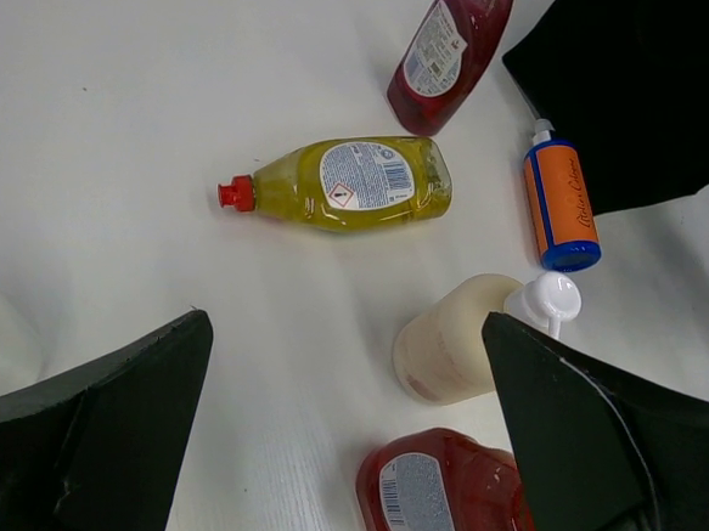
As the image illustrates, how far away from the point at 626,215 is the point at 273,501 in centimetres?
50.8

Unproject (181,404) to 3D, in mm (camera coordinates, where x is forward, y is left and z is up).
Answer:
(124, 45, -36)

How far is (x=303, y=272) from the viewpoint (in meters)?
0.41

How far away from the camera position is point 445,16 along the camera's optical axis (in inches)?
16.63

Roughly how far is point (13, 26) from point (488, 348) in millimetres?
509

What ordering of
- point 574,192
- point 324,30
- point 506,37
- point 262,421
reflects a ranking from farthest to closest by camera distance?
point 506,37
point 324,30
point 574,192
point 262,421

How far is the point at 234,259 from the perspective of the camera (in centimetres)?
39.6

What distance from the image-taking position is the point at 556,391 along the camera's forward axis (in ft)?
0.32

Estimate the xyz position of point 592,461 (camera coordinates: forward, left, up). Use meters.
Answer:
(0.084, -0.043, -0.035)

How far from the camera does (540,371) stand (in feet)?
0.35

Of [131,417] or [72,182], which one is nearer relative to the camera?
[131,417]

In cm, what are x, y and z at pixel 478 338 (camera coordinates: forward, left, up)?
(29.9, -7.8, -4.6)

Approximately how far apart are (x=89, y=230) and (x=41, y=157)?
0.256 feet

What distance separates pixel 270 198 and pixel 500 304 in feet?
0.66

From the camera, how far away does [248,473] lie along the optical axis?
334mm

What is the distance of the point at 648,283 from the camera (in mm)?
532

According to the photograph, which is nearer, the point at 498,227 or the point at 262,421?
the point at 262,421

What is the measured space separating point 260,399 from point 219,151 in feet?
0.74

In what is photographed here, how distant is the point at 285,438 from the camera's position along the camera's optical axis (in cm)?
35.0

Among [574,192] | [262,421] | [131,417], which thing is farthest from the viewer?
[574,192]

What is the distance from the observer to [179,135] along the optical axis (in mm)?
430

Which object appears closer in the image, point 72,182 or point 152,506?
point 152,506

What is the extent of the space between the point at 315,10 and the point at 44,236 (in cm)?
39.1
